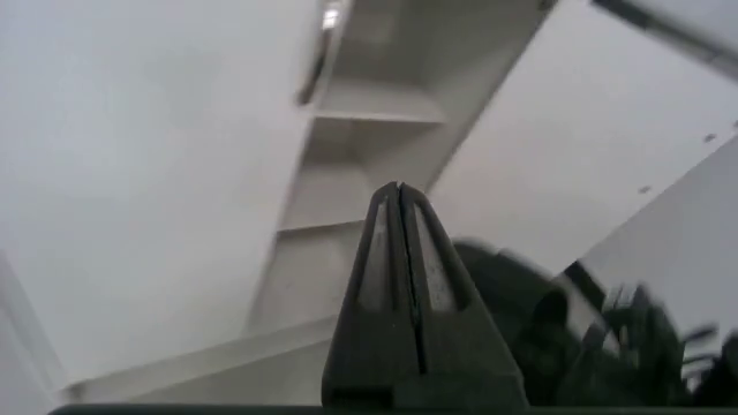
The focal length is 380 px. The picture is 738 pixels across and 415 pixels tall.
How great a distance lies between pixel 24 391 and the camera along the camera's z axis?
0.320 m

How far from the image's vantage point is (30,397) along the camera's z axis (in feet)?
1.070
